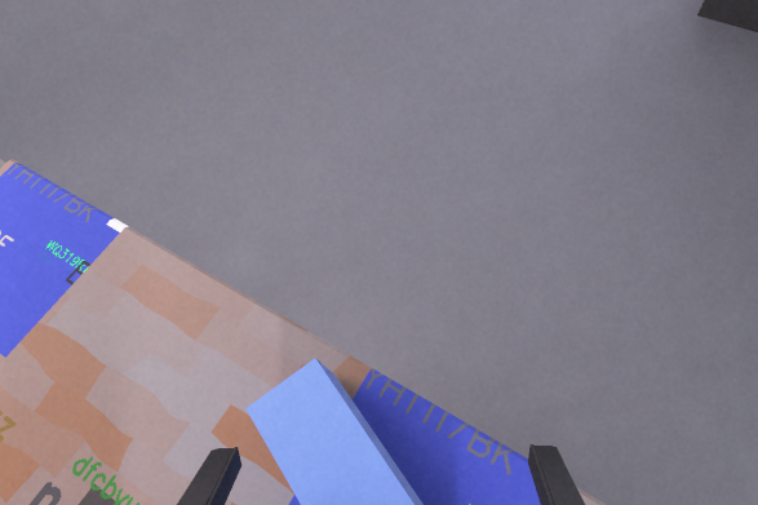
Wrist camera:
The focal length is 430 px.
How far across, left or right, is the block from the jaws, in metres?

Left 0.014 m.

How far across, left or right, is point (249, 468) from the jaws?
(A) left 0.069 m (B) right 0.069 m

A

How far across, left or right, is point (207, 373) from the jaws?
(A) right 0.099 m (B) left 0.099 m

B

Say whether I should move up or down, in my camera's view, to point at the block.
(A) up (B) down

B

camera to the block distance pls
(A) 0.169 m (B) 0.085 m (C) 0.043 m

A

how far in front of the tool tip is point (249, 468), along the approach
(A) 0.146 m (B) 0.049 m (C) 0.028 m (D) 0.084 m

B

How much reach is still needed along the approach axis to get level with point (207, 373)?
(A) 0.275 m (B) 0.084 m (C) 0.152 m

B

